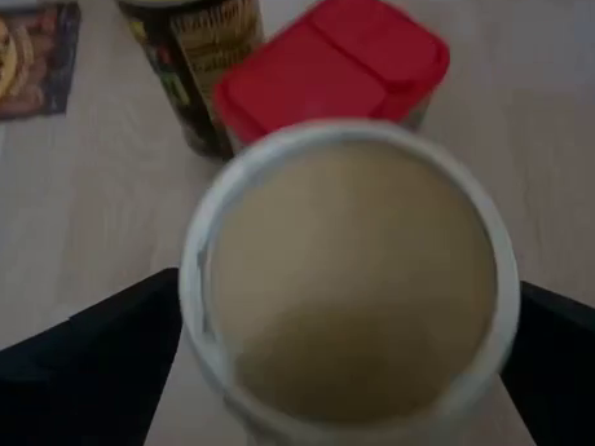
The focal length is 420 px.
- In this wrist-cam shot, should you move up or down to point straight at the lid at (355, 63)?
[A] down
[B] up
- [B] up
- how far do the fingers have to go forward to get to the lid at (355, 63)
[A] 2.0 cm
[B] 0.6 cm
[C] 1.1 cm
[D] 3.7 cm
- [D] 3.7 cm
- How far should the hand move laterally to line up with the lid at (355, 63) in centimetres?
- 0.9 cm to the right
